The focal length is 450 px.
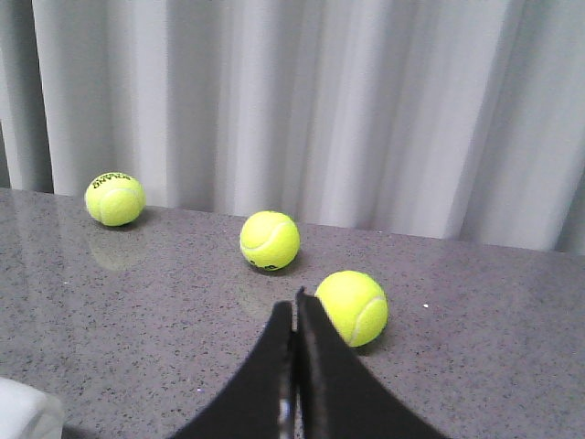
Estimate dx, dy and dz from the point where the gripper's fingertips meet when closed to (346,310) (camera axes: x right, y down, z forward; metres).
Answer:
(0.045, 0.054, 0.264)

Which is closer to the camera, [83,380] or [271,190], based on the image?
[83,380]

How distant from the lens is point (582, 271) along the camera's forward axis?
1.950 feet

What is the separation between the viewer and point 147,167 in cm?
63.4

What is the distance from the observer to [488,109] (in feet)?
1.919

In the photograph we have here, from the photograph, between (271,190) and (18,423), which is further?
(271,190)

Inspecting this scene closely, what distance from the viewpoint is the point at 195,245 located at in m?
0.550

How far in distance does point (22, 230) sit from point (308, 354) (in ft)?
1.830

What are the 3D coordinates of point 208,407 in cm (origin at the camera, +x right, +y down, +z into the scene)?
(-1.2, 3.0, 7.0)

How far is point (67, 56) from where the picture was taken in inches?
22.77

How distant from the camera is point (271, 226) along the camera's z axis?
0.486 metres

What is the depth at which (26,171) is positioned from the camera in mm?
646

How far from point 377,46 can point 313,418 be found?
0.546 m

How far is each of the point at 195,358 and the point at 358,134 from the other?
35.7 cm

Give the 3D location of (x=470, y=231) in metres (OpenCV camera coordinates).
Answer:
(0.274, 0.035, 0.685)

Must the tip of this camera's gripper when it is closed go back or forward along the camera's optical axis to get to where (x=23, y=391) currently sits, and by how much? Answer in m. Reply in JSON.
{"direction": "forward", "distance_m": 0.136}

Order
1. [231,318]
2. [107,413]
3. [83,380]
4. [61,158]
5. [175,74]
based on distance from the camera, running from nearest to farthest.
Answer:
[107,413] < [83,380] < [231,318] < [175,74] < [61,158]

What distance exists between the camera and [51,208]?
60.0 cm

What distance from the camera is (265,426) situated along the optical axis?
2.50 inches

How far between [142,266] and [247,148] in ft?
0.701

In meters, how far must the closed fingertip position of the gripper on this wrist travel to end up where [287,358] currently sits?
0.032

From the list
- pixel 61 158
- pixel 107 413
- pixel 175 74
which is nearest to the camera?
pixel 107 413

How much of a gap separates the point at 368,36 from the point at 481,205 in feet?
0.989

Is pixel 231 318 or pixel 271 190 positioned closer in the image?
pixel 231 318

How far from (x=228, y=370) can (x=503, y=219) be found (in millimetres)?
481

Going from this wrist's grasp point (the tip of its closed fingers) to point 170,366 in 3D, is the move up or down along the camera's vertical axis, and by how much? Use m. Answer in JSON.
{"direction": "down", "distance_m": 0.096}

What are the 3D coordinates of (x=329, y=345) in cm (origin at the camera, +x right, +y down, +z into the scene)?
(0.8, 2.7, 8.8)
